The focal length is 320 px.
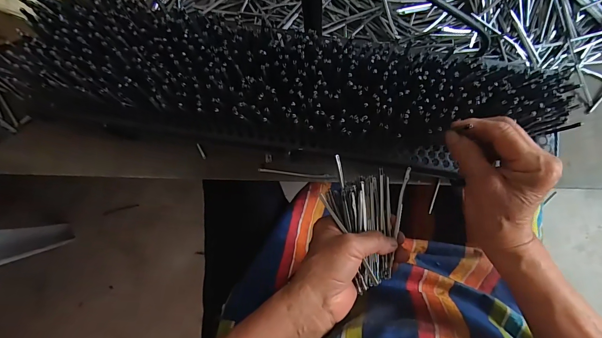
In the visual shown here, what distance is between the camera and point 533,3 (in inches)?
16.50

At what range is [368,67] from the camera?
32.5cm

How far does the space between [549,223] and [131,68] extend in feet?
3.676

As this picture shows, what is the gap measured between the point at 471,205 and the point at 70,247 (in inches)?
41.11

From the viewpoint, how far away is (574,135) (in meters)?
0.419

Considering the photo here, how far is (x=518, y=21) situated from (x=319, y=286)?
0.453 metres

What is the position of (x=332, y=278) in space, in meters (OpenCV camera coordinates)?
(0.029, 0.097, 0.289)

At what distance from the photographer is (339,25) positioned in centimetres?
43.9

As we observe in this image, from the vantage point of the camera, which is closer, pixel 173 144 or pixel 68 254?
pixel 173 144

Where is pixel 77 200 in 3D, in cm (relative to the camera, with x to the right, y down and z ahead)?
(-59.6, 8.3, 93.5)

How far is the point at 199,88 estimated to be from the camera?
339 mm

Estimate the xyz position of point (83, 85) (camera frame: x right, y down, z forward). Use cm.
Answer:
(-22.2, -8.7, 35.1)

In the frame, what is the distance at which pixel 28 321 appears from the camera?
36.51 inches

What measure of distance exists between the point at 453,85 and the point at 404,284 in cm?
24.3

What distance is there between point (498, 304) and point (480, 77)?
0.867 ft

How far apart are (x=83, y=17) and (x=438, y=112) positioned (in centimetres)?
38.3

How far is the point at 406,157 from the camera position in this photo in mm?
360

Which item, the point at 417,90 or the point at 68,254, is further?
the point at 68,254

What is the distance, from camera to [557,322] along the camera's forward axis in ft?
0.807

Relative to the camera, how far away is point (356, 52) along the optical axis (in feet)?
1.081

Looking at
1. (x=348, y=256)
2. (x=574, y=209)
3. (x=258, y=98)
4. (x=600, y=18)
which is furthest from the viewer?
(x=574, y=209)

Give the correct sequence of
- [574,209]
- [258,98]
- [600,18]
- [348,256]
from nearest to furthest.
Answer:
[348,256] < [258,98] < [600,18] < [574,209]
